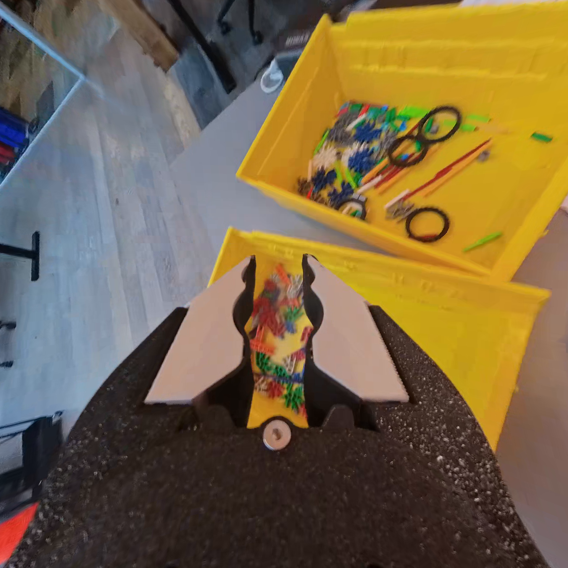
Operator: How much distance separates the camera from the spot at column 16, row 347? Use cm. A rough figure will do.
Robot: The spot at column 16, row 347 sits about 223 centimetres away.
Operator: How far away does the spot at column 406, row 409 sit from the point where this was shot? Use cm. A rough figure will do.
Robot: Its depth is about 6 centimetres.
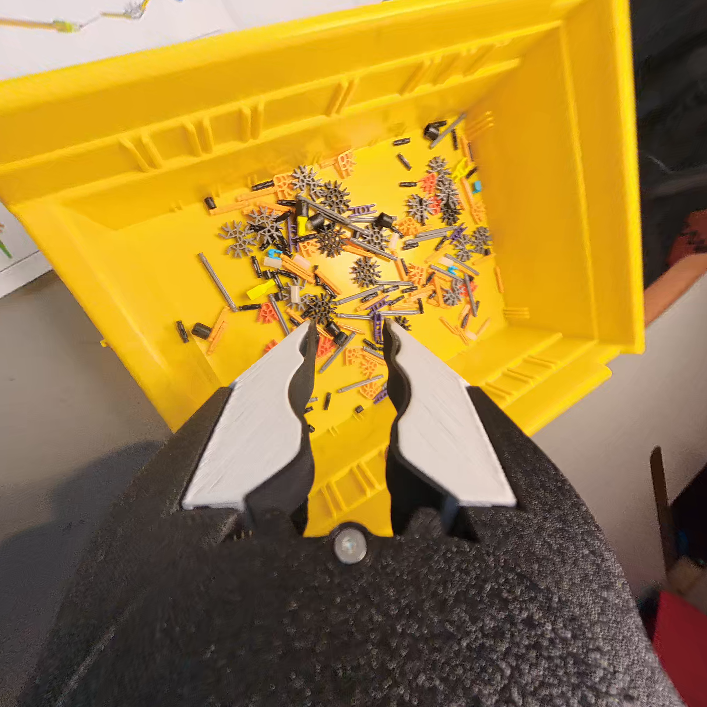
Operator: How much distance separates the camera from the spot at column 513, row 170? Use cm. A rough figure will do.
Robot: The spot at column 513, row 170 sits about 22 centimetres away.
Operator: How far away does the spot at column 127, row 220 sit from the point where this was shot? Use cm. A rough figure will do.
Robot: Its depth is about 16 centimetres.
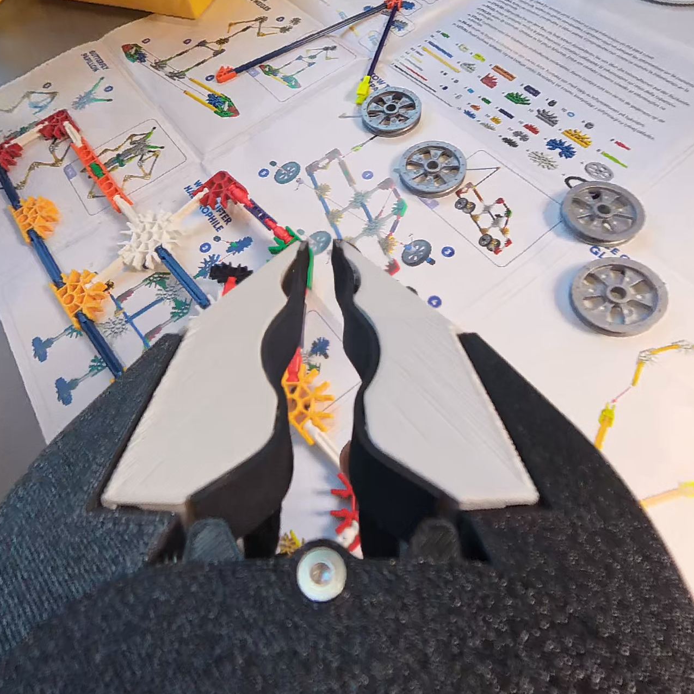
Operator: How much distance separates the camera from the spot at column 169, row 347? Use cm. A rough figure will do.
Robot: The spot at column 169, row 347 sits about 9 centimetres away.
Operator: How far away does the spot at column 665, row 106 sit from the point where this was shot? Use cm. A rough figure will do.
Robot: Its depth is about 25 centimetres.
